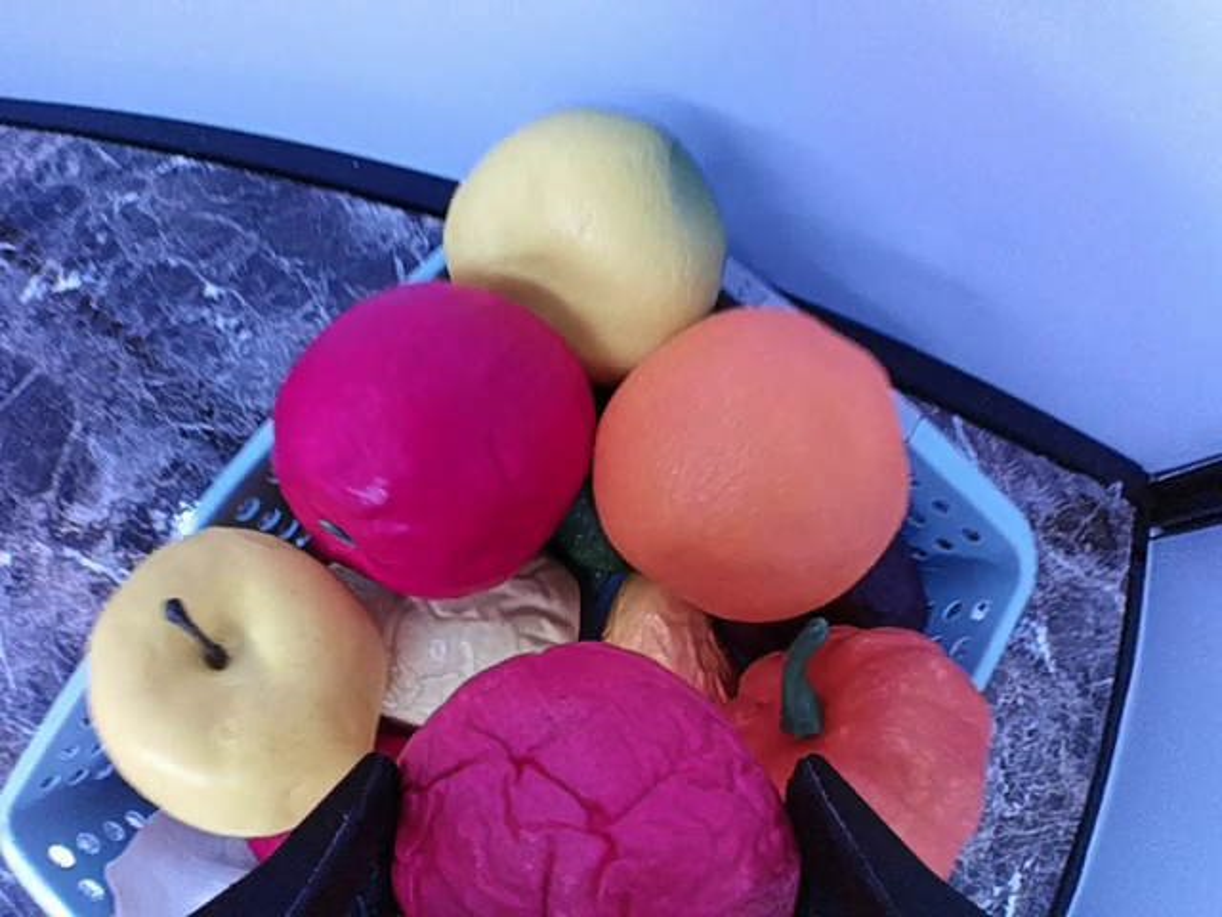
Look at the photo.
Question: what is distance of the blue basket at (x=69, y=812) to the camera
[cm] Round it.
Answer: Roughly 15 cm

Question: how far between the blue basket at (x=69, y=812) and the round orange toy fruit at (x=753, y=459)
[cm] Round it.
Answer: Roughly 24 cm

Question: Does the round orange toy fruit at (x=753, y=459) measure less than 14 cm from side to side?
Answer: Yes

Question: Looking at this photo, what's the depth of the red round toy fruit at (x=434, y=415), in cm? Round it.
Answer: Roughly 13 cm

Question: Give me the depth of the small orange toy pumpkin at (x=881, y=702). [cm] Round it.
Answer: Roughly 13 cm

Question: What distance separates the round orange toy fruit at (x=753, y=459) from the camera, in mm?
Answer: Roughly 122 mm

